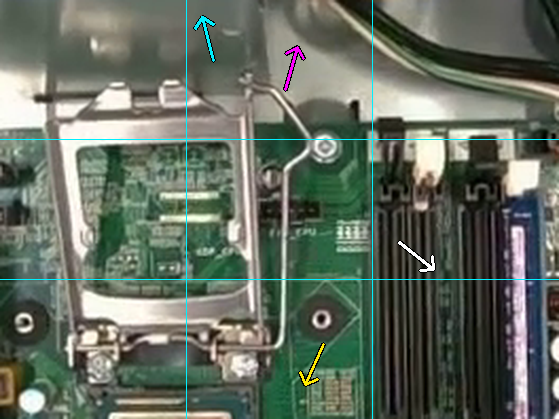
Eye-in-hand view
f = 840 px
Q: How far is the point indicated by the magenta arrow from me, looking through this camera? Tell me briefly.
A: Estimated at 223 mm.
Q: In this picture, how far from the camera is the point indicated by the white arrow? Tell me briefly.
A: Maybe 210 mm.
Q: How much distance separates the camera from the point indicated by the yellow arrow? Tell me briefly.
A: About 214 mm.
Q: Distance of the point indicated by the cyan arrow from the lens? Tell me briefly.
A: I'd say 135 mm.
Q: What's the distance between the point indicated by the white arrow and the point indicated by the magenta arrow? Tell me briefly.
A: Somewhere around 68 mm.
